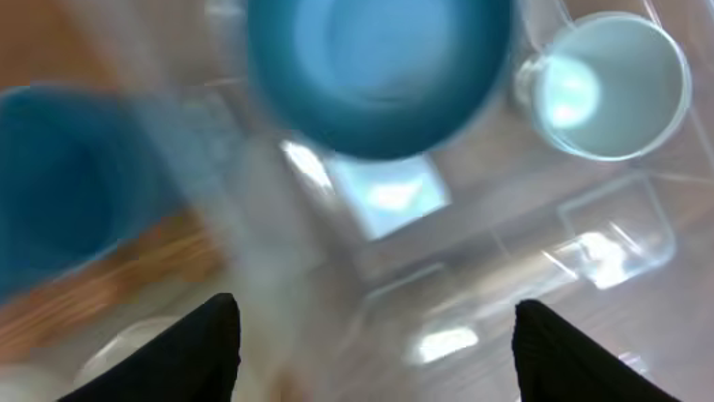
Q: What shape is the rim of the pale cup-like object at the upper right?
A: Its rim is round.
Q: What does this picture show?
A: It is a blurry close view from a gripper, with its two dark fingers at the bottom edge, over a clear plastic-looking surface holding a blue round container and a pale cup-like object, with another blue object to the left.
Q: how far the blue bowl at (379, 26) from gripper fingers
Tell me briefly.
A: The fingertips are 250 millimetres from the blue bowl at (379, 26).
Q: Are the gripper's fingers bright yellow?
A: No, they're black.
